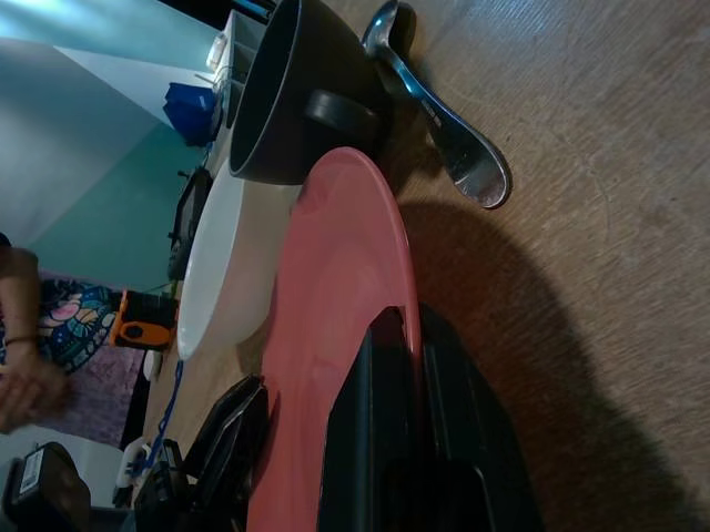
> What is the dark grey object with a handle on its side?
It is a mug.
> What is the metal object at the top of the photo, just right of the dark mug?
A spoon
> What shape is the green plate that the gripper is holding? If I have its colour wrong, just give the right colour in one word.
Pink
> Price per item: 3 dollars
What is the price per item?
The price per item is 3 dollars.
> Not the pixel distance, the real one: how far is the surface at (501, 411) from the spoon seen at (443, 116)? No need to be exact. Don't use digits.
five inches
